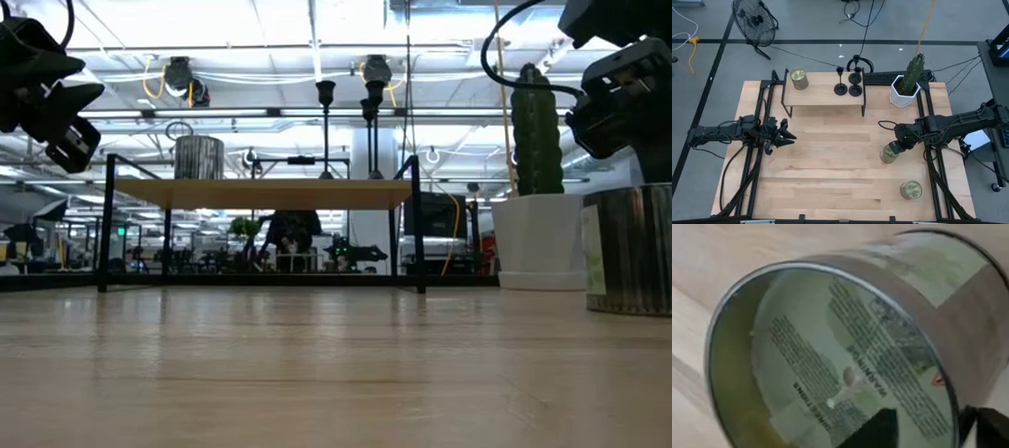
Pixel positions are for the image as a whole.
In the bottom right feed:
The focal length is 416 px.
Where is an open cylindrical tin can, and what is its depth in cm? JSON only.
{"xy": [868, 364], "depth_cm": 11.8}
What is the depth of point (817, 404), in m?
0.13
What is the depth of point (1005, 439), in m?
0.08
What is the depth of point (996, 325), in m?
0.14
